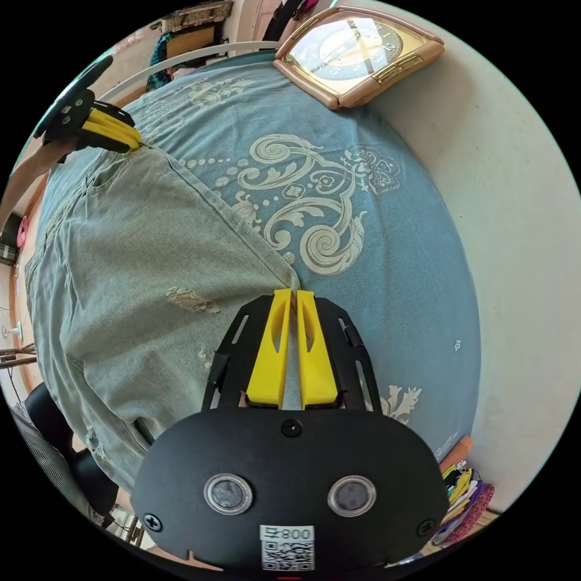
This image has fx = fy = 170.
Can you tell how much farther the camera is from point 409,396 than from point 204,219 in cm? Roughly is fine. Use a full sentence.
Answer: Behind point 204,219, at a greater camera distance, sits point 409,396, by 3 cm.
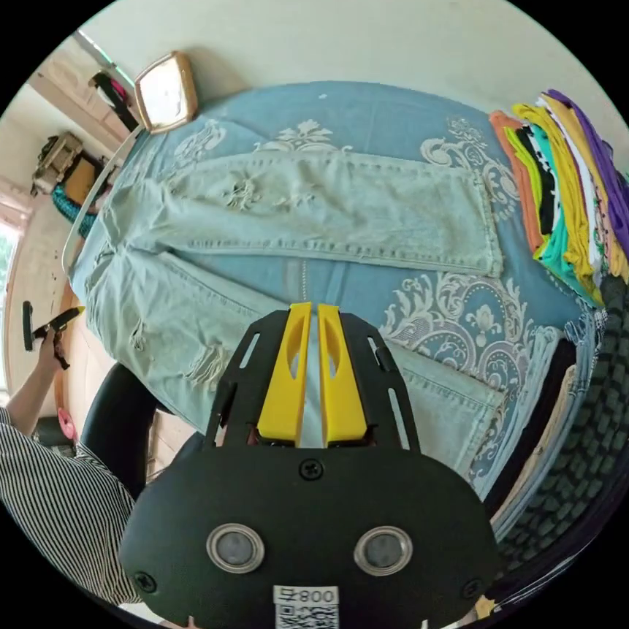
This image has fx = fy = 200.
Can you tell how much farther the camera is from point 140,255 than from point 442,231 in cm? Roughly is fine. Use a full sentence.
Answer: Behind point 442,231, at a greater camera distance, sits point 140,255, by 9 cm.
